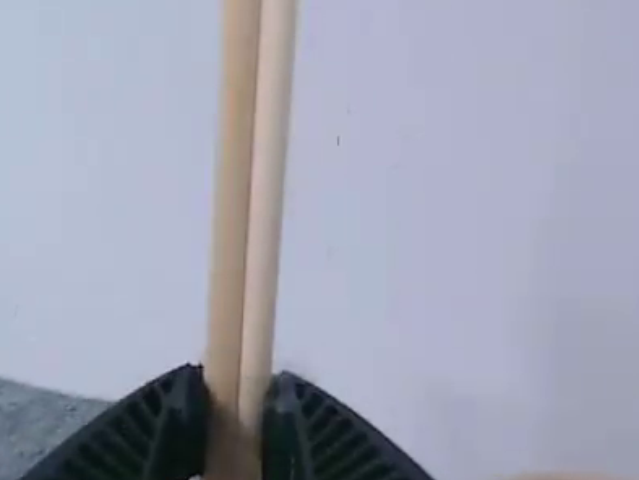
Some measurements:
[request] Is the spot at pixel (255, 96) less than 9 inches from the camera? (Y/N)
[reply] Y
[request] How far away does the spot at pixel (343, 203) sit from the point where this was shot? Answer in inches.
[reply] 12.4 inches
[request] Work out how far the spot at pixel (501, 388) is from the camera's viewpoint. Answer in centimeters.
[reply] 33.9 centimeters
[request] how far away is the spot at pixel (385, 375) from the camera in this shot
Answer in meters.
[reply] 0.356 meters
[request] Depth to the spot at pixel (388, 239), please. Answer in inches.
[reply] 12.5 inches
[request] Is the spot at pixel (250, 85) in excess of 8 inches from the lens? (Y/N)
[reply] N
